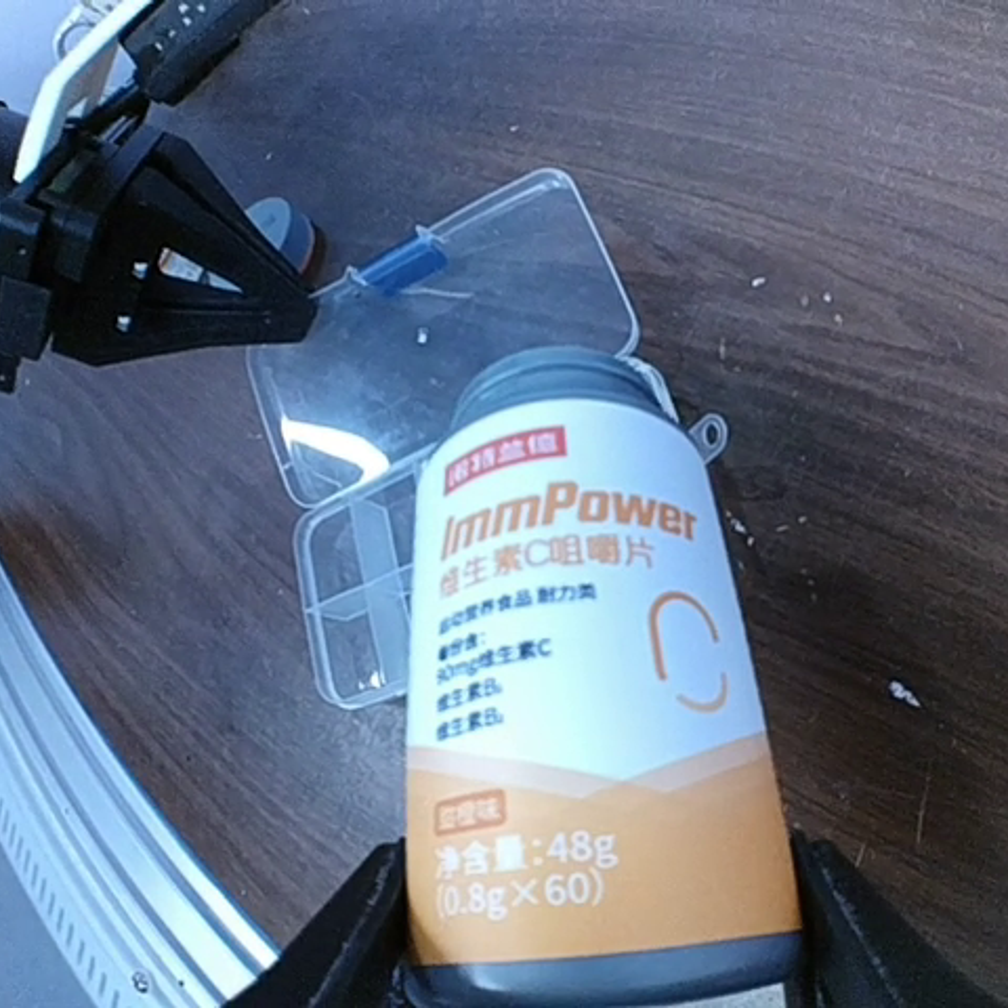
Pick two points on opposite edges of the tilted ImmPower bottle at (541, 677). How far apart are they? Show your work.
Actual size ≈ 4.6 cm
Edge pixels: (410, 677), (754, 677)
Size in the image = 754 − 410 = 344 px
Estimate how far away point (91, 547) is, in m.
0.296
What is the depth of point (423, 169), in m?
0.273
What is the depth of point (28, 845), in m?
0.264
